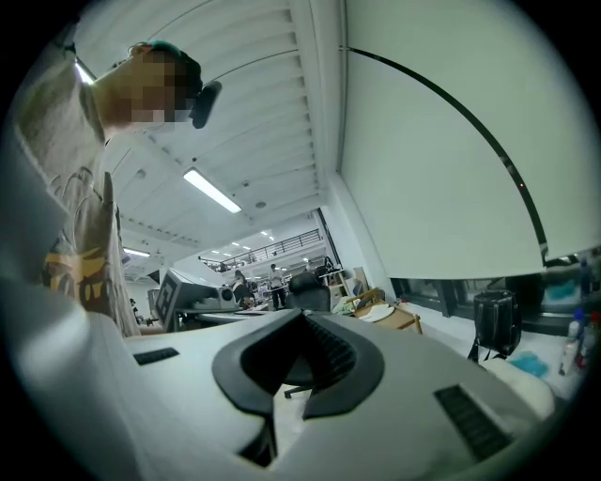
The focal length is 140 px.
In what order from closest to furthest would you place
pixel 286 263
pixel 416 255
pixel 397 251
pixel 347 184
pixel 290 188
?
pixel 416 255 → pixel 397 251 → pixel 347 184 → pixel 290 188 → pixel 286 263

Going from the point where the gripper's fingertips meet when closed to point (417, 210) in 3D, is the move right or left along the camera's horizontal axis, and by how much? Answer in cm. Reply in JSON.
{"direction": "right", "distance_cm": 83.0}

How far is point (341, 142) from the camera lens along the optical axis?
1.604 metres

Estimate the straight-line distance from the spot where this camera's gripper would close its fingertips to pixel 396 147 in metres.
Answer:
1.187

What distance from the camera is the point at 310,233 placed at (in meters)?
4.626

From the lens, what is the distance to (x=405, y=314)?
706mm

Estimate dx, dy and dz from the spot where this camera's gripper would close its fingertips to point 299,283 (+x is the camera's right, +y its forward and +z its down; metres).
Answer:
(-0.022, 1.323, 0.405)

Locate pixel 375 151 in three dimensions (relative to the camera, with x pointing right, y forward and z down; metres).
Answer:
(0.646, 1.058, -0.771)

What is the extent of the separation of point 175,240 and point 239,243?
213.8cm

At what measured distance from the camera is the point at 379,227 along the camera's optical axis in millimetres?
1521

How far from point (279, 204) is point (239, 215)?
3.114ft

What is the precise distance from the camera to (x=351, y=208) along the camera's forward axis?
1.992 m

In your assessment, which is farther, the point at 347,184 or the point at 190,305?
the point at 347,184

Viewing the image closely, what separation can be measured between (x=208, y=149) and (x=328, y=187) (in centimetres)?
195.6

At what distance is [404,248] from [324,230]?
3.373 meters

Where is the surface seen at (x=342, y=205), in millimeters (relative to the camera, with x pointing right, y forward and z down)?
(600, 2038, -501)

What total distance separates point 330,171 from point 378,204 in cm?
114.5

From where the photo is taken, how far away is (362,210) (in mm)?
1847

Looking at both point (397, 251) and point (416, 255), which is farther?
point (397, 251)

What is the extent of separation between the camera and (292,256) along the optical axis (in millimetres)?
4626

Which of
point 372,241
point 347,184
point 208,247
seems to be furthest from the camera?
point 208,247

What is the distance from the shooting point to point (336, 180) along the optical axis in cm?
214.9

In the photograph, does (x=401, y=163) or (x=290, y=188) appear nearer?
(x=401, y=163)

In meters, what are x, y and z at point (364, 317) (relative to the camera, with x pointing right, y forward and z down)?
(0.479, 0.953, 0.596)

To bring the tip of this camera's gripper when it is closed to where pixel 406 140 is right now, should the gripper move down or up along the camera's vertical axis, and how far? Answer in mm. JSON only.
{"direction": "up", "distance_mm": 682}

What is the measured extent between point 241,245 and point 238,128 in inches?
158.59

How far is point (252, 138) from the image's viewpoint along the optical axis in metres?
1.529
